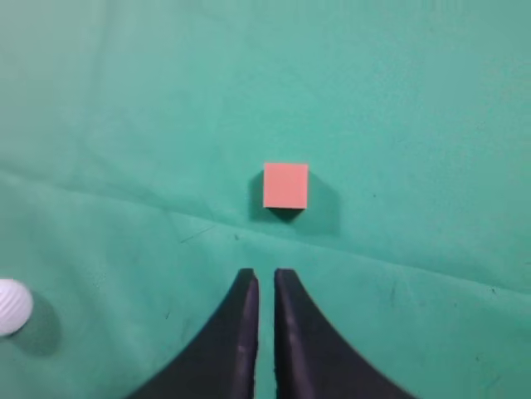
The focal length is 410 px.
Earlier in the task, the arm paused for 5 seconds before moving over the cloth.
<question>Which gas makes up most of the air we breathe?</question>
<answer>Nitrogen</answer>
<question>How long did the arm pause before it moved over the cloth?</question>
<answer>5 seconds</answer>
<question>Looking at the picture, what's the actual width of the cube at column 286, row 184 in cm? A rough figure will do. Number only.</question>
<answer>4</answer>
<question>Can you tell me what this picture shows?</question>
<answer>A small pinkish-red block sits on a creased green cloth, with a white rounded object at the left edge and dark gripper fingers at the bottom.</answer>
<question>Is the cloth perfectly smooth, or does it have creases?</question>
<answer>It has creases</answer>
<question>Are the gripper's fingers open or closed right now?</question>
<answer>Nearly closed, with a narrow gap</answer>
